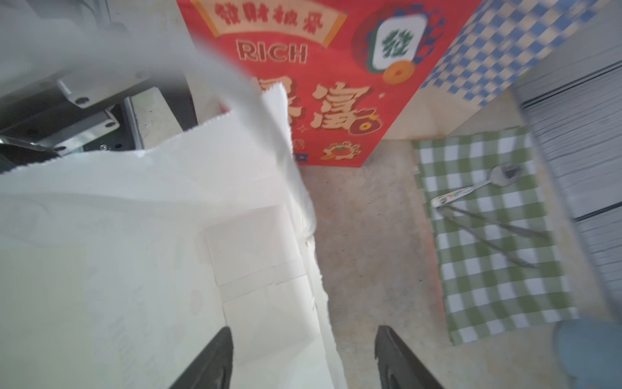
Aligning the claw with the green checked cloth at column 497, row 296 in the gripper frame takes 312 millimetres right and 194 millimetres down.
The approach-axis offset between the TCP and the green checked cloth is 199 millimetres.
